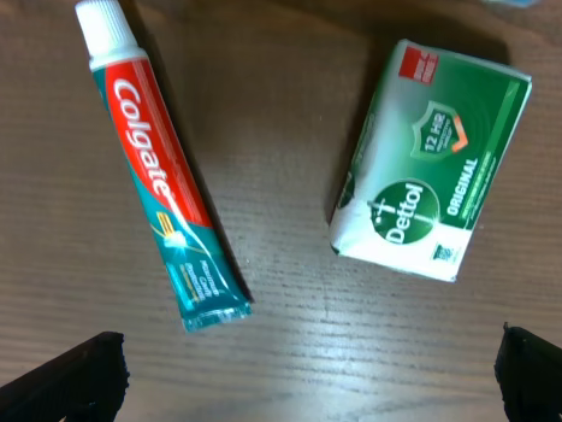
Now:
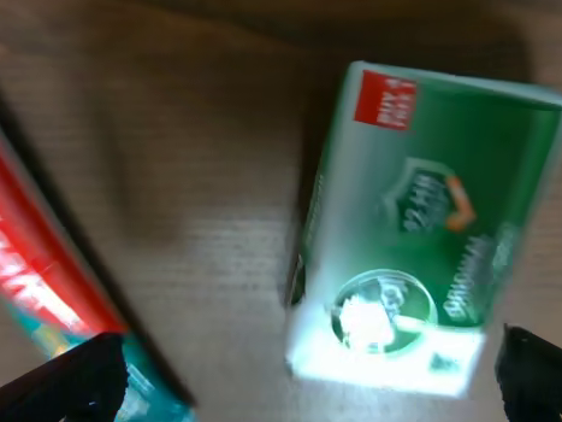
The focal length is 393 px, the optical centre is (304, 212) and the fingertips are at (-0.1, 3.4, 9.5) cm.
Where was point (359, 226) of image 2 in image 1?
[396, 145]
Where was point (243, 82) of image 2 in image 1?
[320, 54]
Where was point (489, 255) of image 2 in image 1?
[477, 174]
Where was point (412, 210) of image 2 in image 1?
[431, 137]
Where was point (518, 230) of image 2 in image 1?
[495, 160]
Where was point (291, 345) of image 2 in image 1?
[339, 234]
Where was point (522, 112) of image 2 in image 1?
[502, 80]
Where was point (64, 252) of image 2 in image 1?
[183, 160]
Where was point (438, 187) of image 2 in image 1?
[447, 122]
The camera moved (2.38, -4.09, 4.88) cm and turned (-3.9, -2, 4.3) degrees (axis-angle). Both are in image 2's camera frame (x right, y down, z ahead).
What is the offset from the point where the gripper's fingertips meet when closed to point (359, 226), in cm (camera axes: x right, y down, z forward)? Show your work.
Same point in image 1: (396, 145)
Lens distortion: small
Corrected for the turn = (396, 145) rotated by (3.9, 2, -4.3) degrees = (406, 109)
Shift in y = 109 − 226 = -117 px
Pixels from centre = 109 − 212 = -103 px
Depth = (focal length × move down − pixels from centre × move ahead) ÷ shift = (393 × (-4.09) − (-103) × 4.88) ÷ (-117) = (-1607.37 − (-502.64)) ÷ (-117) = -1104.73 ÷ (-117) = 9.4 cm
Right of the camera = (x − centre x) × depth ÷ focal length = (359 − 304) × 9.4 ÷ 393 = 1.3 cm
Down from the camera = (y − centre y) × depth ÷ focal length = (226 − 212) × 9.4 ÷ 393 = 0.3 cm
Offset = (right, down, depth) − fingertips = (1.3, 0.3, 9.4) − (-0.1, 3.4, 9.5) = (1.4, -3.1, -0.1) cm
Between the fingers? no
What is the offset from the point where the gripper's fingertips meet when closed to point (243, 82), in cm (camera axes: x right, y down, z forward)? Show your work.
Same point in image 1: (320, 54)
Lens distortion: small
Corrected for the turn = (320, 54) rotated by (3.9, 2, -4.3) degrees = (321, 20)
Shift in x = 321 − 243 = 78 px
Pixels from centre = 321 − 304 = 17 px
Depth = (focal length × move right − pixels from centre × move ahead) ÷ shift = (393 × 2.38 − 17 × 4.88) ÷ 78 = (935.34 − 82.96) ÷ 78 = 852.38 ÷ 78 = 10.9 cm
Right of the camera = (x − centre x) × depth ÷ focal length = (243 − 304) × 10.9 ÷ 393 = -1.7 cm
Down from the camera = (y − centre y) × depth ÷ focal length = (82 − 212) × 10.9 ÷ 393 = -3.6 cm
Offset = (right, down, depth) − fingertips = (-1.7, -3.6, 10.9) − (-0.1, 3.4, 9.5) = (-1.6, -7.0, 1.4) cm
Between the fingers? no
